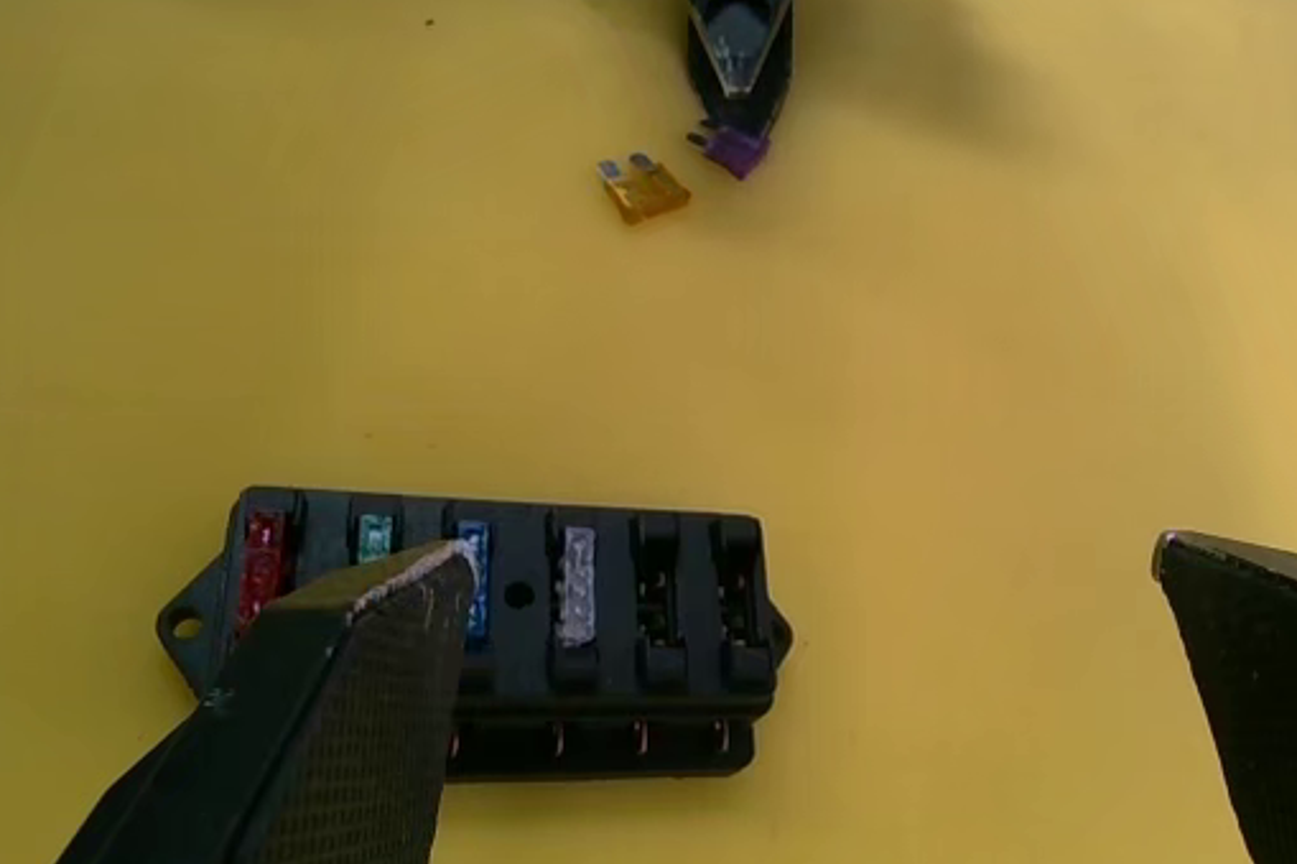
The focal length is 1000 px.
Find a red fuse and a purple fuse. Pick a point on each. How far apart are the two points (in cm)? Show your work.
Red fuse: pixel (266, 526), depth ≈ 15.0 cm
Purple fuse: pixel (732, 149), depth ≈ 24.6 cm
Offset in the image plane ≈ 11.4 cm
Depth offset = 24.6 − 15.0 = 9.6 cm
Straight-line distance = √(offset in the image plane² + depth offset²) = √(11.4² + 9.6²) = 14.9 cm
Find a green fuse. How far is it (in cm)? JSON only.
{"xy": [375, 536], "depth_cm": 15.5}
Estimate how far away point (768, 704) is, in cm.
17.0
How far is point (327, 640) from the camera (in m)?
0.070
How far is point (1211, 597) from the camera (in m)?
0.093
